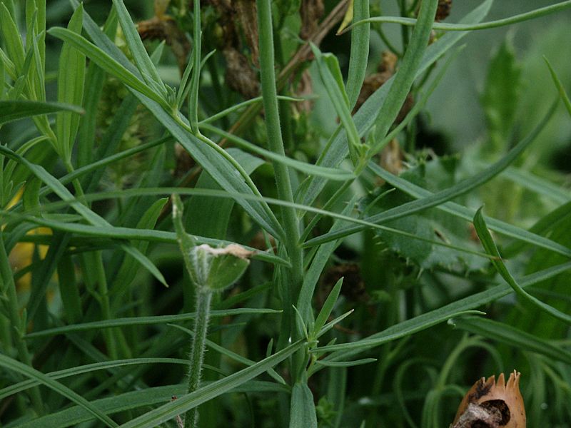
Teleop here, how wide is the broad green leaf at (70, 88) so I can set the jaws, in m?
I'd estimate 0.005 meters.
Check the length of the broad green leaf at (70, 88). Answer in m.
About 0.030 meters.
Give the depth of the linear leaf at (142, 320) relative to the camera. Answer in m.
About 0.188 meters.
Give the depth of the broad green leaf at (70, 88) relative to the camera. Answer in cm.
I'd say 19.5 centimeters.
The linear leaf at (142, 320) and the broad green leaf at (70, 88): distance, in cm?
That's roughly 4.6 centimeters.
